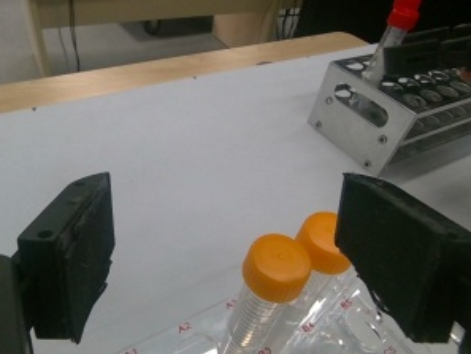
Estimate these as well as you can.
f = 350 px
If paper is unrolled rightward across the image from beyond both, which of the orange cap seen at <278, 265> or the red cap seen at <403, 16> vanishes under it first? the orange cap
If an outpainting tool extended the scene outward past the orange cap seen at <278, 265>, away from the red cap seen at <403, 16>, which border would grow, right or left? left
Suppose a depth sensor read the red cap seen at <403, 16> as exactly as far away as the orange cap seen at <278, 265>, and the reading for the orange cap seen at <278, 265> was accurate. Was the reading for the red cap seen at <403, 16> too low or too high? too low
